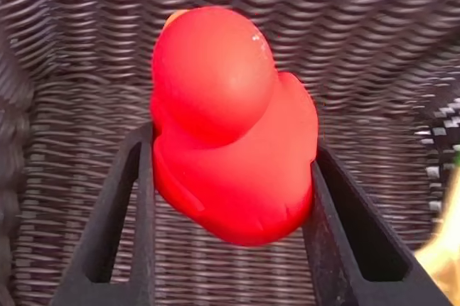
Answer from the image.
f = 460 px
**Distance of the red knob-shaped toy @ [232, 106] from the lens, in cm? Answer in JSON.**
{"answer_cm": 9.2}

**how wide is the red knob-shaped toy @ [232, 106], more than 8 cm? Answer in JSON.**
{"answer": false}

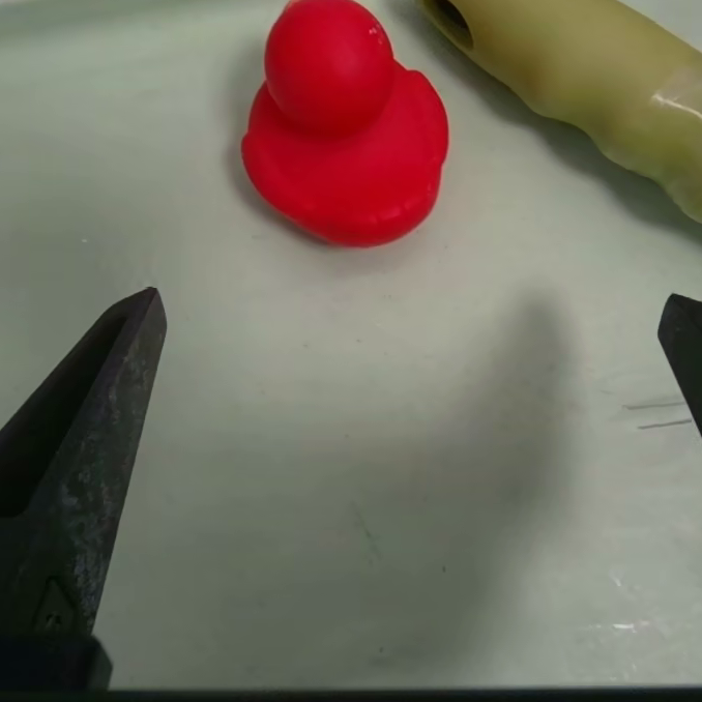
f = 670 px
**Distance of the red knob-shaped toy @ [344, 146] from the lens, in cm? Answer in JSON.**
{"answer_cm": 14.2}

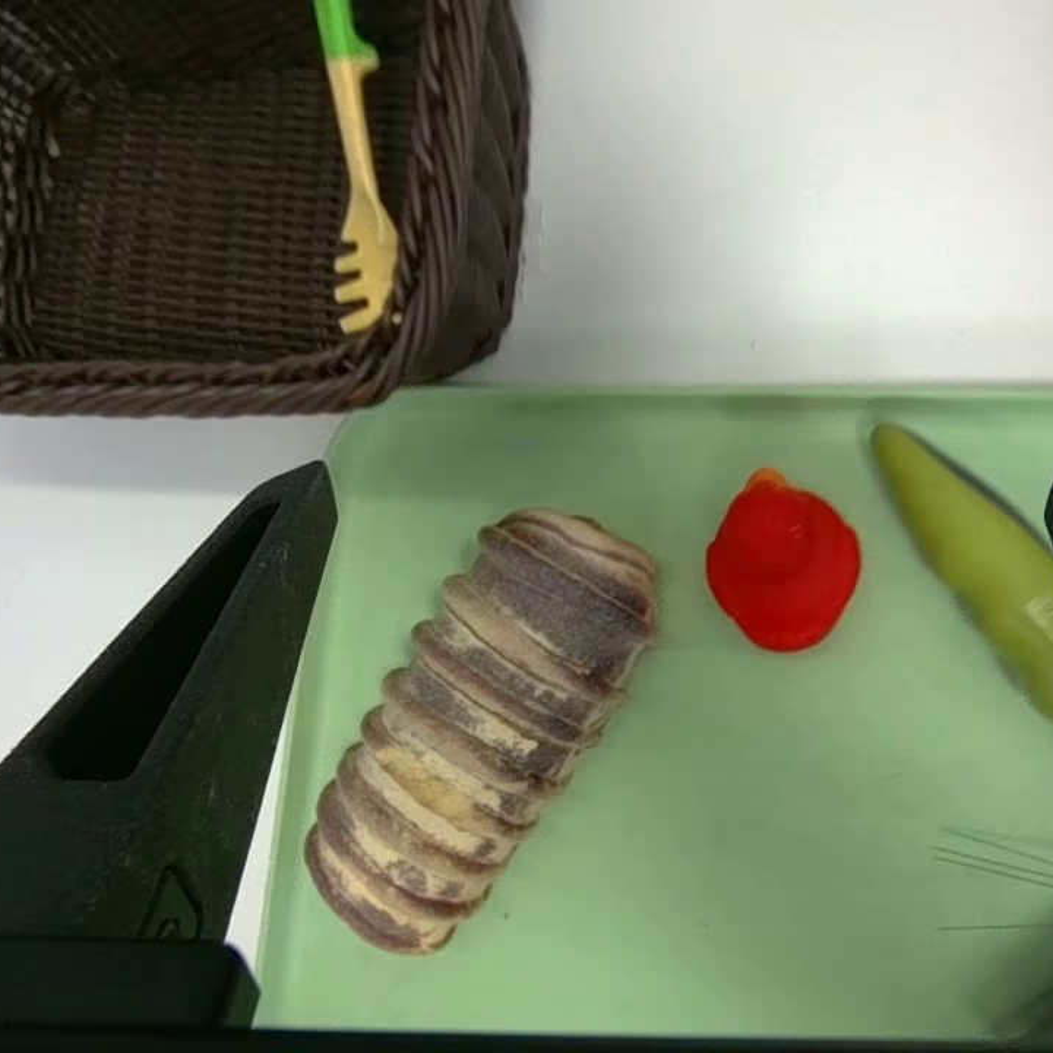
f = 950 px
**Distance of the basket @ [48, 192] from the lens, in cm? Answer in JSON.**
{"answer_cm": 43.2}

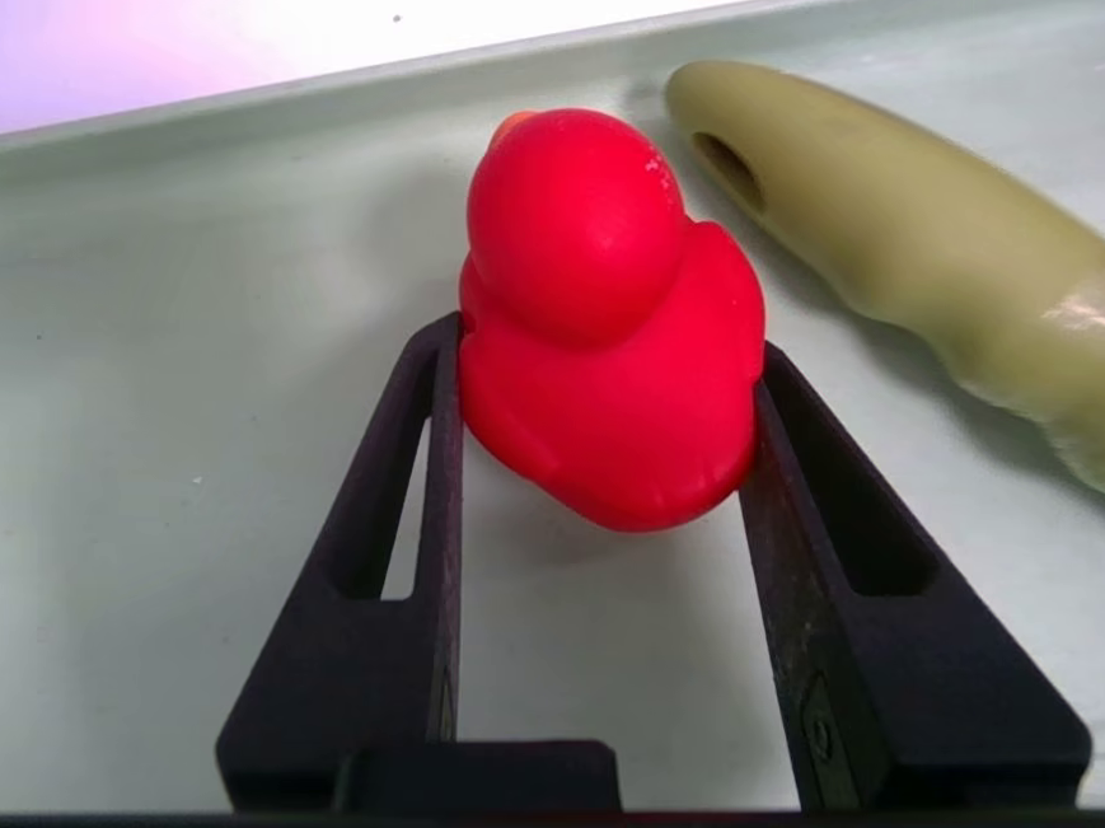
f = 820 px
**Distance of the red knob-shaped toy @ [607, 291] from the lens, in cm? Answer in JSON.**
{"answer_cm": 11.0}

